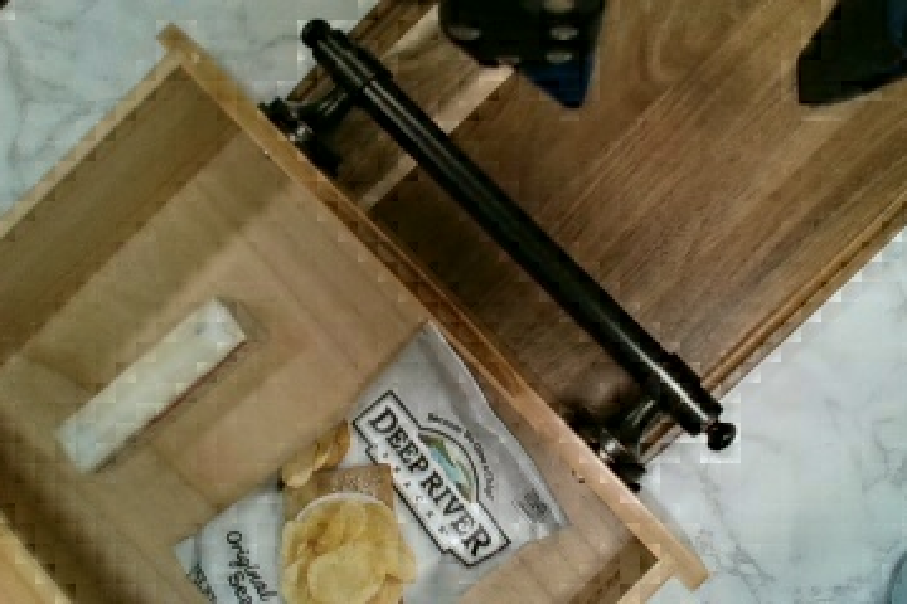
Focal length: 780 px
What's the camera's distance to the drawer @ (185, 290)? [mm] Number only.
463

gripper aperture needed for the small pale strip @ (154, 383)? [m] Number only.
0.032

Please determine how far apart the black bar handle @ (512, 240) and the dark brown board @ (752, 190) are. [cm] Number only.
15.4

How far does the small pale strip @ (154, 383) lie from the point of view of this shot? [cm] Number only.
42.3

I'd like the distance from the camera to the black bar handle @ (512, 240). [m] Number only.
0.391

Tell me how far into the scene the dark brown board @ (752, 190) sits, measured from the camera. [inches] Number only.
17.8

